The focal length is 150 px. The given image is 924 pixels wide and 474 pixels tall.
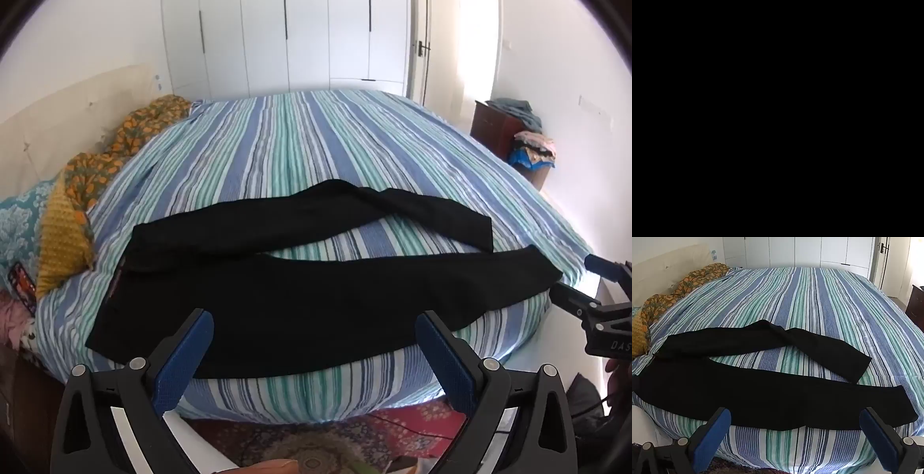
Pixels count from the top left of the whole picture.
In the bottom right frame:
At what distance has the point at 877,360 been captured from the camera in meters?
0.412

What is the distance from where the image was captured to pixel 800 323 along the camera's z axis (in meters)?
0.597

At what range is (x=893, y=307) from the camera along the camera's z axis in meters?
0.721

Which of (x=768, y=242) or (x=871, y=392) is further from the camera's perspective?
(x=768, y=242)

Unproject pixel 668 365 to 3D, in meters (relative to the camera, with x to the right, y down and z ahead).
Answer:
(-0.417, 0.031, 0.465)

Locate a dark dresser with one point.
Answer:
[922,308]

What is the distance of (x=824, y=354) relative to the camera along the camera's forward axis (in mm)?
429

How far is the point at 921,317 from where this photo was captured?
1145 millimetres

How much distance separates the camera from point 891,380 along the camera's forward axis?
0.346 metres

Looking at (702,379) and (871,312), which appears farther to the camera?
(871,312)

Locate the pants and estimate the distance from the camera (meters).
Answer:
(767, 397), 0.341 meters

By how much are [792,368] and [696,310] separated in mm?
748

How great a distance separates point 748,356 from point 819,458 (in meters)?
0.356

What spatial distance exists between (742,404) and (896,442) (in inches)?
12.65

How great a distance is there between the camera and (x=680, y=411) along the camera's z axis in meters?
0.328

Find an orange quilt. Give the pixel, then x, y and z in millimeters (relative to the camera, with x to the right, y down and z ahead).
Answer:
[676,294], at (-859, -518, 984)

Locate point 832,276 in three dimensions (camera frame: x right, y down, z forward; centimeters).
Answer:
(47.5, -73.8, 119.8)

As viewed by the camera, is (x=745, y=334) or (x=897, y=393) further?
(x=745, y=334)

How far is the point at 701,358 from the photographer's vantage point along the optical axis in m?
0.474

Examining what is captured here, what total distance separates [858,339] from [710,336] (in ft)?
1.899
